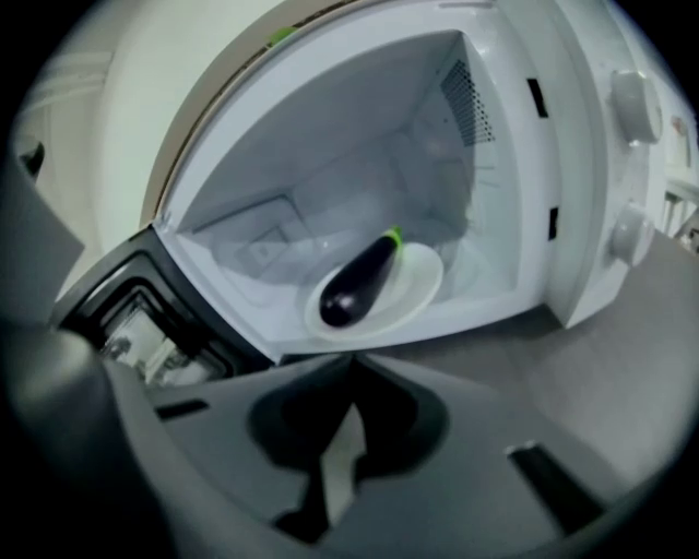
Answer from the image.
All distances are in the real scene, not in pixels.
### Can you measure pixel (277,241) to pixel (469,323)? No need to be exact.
329 mm

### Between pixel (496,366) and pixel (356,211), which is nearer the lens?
pixel (496,366)

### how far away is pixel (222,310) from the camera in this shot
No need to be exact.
161 mm

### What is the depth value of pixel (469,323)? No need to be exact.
121 mm

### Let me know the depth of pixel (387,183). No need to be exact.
293 mm

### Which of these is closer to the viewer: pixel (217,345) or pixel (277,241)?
pixel (217,345)

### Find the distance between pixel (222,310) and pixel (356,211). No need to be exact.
301 mm

